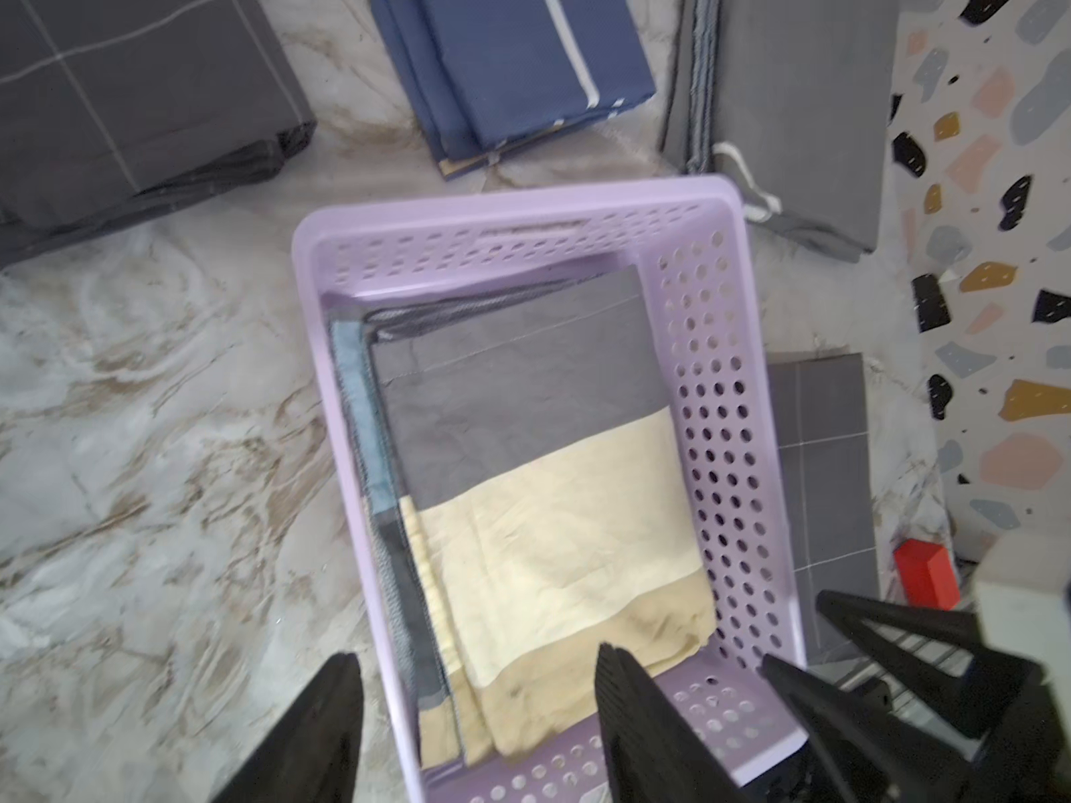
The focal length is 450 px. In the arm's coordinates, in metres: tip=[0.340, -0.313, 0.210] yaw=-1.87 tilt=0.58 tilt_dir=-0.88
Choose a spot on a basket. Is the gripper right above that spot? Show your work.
Basket: pixel (424, 249)
Going straight down, the gripper lands at: (379, 508)
Gap right in the image ≈ 0.019 m
Gap up in the image ≈ 0.131 m
Image right, in the arm's axes = (cos(yaw), sin(yaw)) = (cos(-1.87), sin(-1.87)) = (-0.295, -0.956)
Image up, in the arm's axes = (-sin(yaw), cos(yaw)) = (0.956, -0.295)
Move = gap right · image right + gap up · image up = 0.019 · (-0.295, -0.956) + 0.131 · (0.956, -0.295) = (0.120, -0.057) m
New position = tip + move = (0.340, -0.313) + (0.120, -0.057) = (0.460, -0.370) m
Length of the move = √(0.120² + (-0.057)²) = 0.133 m
Lined up (within 0.02 m)? 0.133 ≥ 0.02, so no
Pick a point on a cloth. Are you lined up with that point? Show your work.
Cloth: pixel (513, 71)
Going straight down, the gripper lands at: (379, 508)
Gap right in the image ≈ 0.085 m
Gap up in the image ≈ 0.257 m
Image right, in the arm's axes = (cos(yaw), sin(yaw)) = (cos(-1.87), sin(-1.87)) = (-0.295, -0.956)
Image up, in the arm's axes = (-sin(yaw), cos(yaw)) = (0.956, -0.295)
Move = gap right · image right + gap up · image up = 0.085 · (-0.295, -0.956) + 0.257 · (0.956, -0.295) = (0.221, -0.157) m
New position = tip + move = (0.340, -0.313) + (0.221, -0.157) = (0.561, -0.470) m
Length of the move = √(0.221² + (-0.157)²) = 0.271 m
Lined up (within 0.02 m)? 0.271 ≥ 0.02, so no
